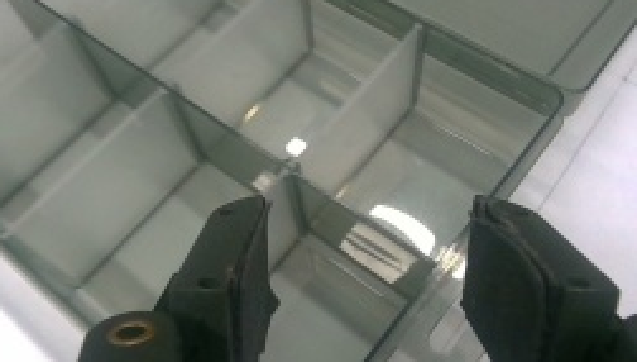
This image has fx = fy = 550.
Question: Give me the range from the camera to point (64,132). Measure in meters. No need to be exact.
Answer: Estimated at 0.21 m.

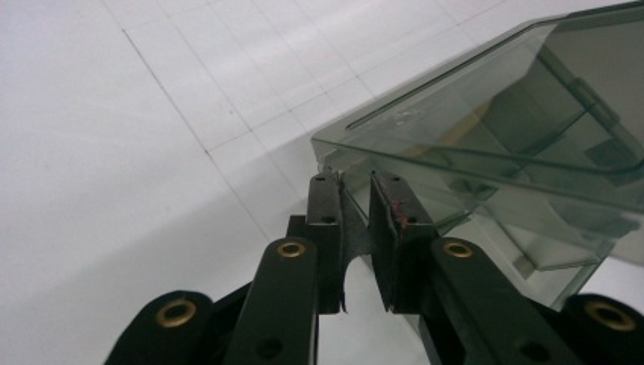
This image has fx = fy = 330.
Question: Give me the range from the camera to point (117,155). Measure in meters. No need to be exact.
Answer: Estimated at 0.18 m.

